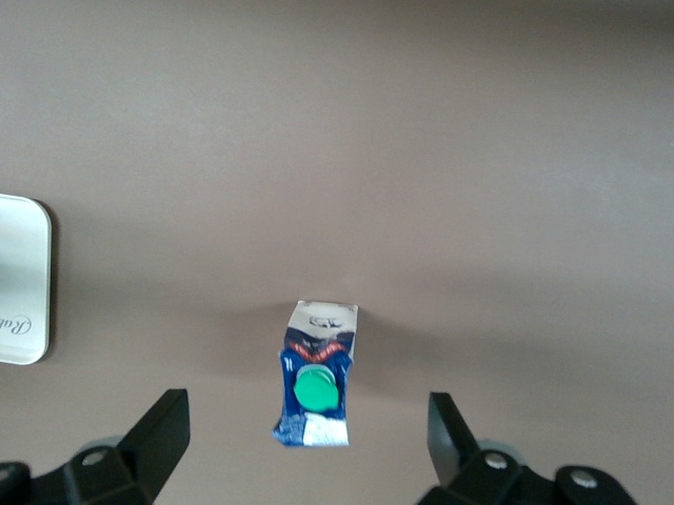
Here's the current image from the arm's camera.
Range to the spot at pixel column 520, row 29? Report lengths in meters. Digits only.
0.447
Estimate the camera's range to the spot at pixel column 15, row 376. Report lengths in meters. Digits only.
0.550
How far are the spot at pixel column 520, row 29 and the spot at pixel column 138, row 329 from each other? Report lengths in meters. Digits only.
0.586
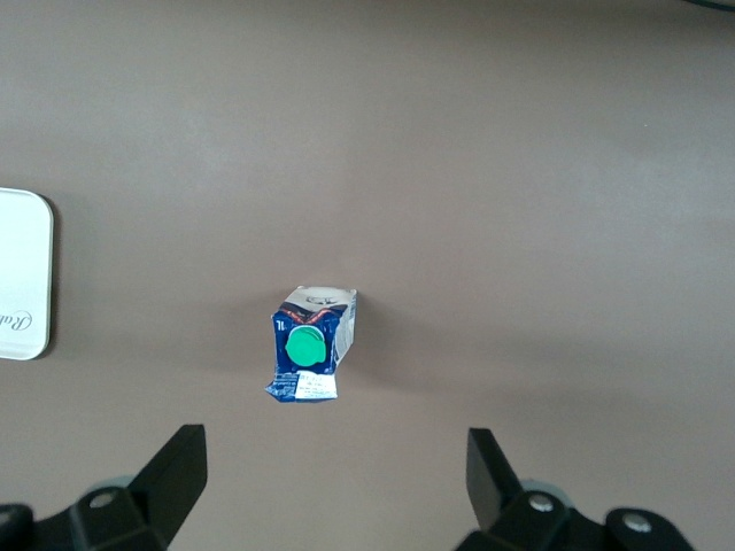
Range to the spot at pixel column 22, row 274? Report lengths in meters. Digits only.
0.573
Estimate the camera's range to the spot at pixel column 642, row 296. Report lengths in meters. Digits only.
0.561
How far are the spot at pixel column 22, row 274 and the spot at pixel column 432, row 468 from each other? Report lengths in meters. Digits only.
0.598
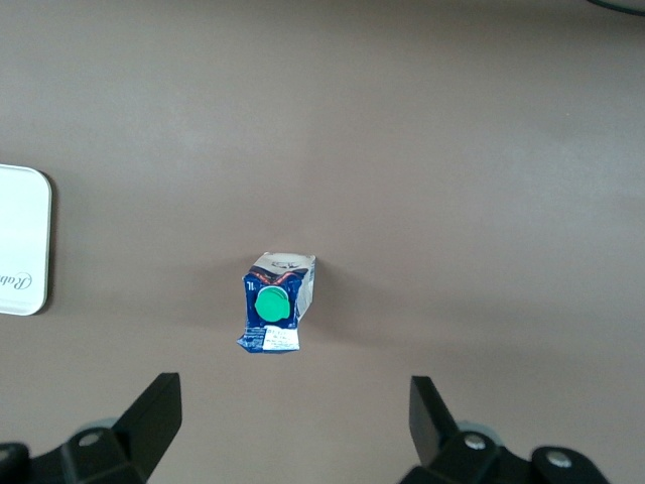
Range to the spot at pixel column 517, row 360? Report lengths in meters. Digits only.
0.585
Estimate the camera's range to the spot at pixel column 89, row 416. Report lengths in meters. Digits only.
0.615
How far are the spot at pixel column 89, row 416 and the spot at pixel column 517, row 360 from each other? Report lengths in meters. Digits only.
0.674
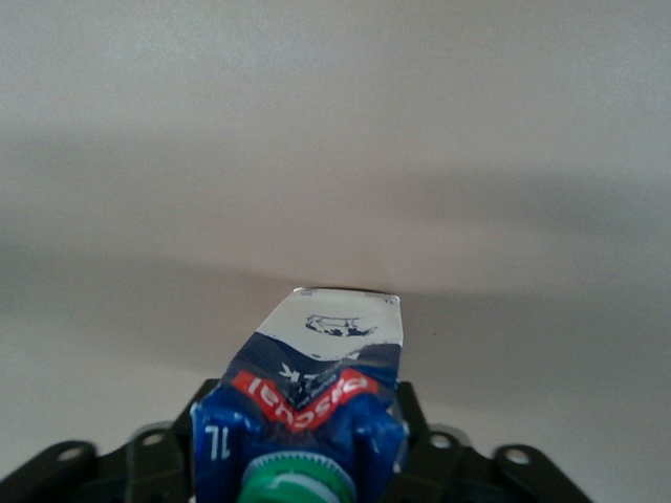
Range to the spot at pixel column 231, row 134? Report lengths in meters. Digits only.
0.257
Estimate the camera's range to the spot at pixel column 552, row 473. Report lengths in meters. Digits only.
0.098
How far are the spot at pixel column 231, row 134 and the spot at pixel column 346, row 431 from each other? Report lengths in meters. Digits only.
0.194
